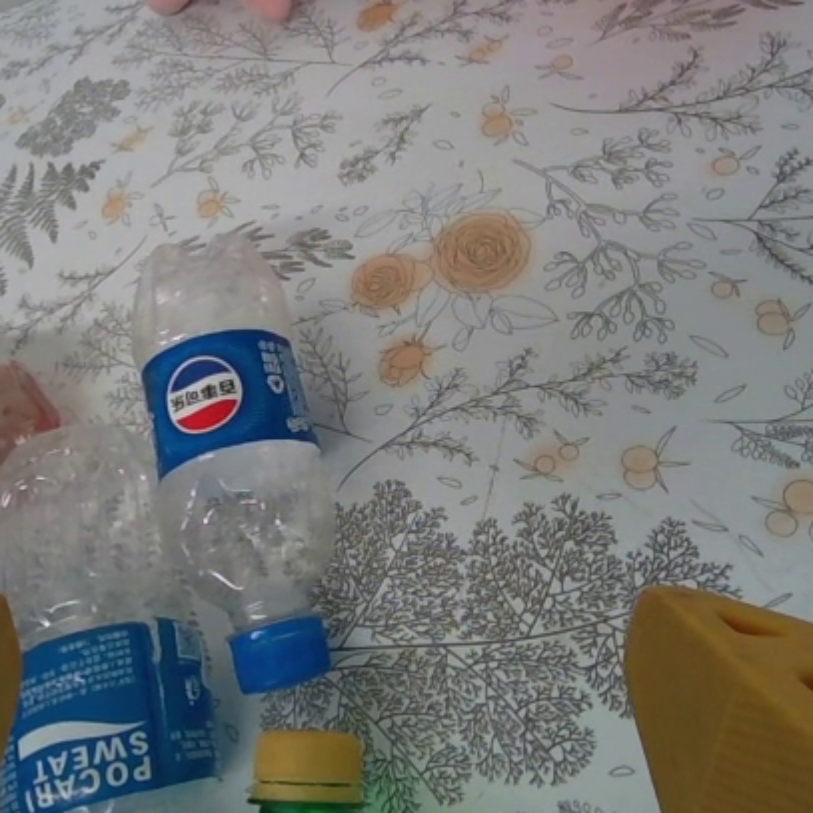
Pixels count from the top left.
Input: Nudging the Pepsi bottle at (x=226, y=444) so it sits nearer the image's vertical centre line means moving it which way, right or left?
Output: right
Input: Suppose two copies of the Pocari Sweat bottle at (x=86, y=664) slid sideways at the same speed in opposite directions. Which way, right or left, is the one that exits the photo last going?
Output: right
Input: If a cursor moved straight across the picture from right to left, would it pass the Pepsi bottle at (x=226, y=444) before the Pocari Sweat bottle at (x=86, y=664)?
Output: yes
